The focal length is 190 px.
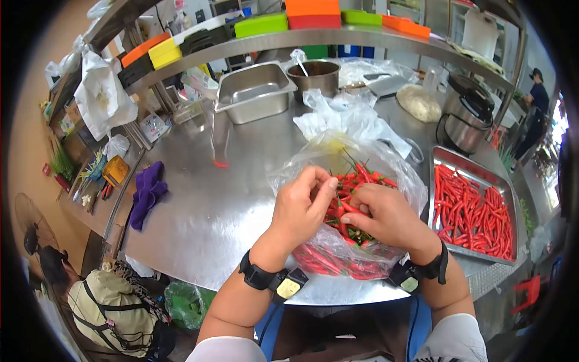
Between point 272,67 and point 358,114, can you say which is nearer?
point 358,114

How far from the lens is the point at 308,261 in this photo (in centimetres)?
29.3

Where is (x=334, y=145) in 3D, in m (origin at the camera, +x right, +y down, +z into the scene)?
(0.087, -0.060, 0.365)

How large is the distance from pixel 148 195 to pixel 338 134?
1.792ft

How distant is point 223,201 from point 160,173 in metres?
0.281

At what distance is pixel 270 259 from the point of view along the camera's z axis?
0.777 ft

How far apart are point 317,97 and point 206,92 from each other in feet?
1.455

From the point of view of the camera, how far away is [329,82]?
0.574 metres

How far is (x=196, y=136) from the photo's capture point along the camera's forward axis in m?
0.614

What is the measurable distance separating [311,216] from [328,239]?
5.4 cm

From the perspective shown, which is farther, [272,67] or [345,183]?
[272,67]

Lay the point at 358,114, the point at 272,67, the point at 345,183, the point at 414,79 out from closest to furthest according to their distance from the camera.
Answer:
the point at 345,183 → the point at 358,114 → the point at 272,67 → the point at 414,79

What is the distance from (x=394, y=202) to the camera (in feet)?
0.717

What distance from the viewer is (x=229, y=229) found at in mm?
381

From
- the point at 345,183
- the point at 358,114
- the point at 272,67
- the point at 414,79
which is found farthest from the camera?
the point at 414,79

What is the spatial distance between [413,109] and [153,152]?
1.012 metres

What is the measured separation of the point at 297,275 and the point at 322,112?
402mm

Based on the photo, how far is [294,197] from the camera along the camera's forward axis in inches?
9.07

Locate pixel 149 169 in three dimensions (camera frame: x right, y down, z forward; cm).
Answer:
(-48.7, -1.8, 50.3)

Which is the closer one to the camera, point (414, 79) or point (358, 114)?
point (358, 114)

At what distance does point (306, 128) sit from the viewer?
503mm

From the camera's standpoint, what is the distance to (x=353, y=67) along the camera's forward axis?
1.044 m

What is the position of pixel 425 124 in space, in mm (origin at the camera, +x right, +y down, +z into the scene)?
(477, -179, 516)
